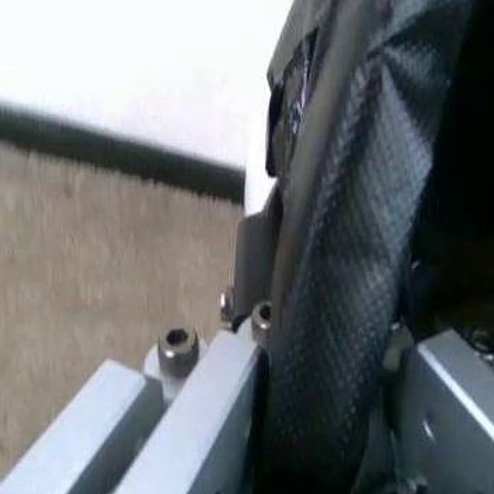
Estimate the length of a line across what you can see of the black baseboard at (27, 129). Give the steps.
True size ≈ 3.8 cm
Endpoints: (23, 148), (31, 114)
Size in pixels = √((31 - 23)² + (148 - 114)²) = 35 px
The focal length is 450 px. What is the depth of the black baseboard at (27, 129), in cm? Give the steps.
Depth = focal length × true size / size in pixels = 450 × 3.8 / 35 = 48.9 cm
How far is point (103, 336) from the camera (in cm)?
49.3
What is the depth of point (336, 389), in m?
0.078
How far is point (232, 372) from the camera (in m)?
0.081
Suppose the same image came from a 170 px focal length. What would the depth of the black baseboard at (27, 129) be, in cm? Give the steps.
Depth = focal length × true size / size in pixels = 170 × 3.8 / 35 = 18.5 cm
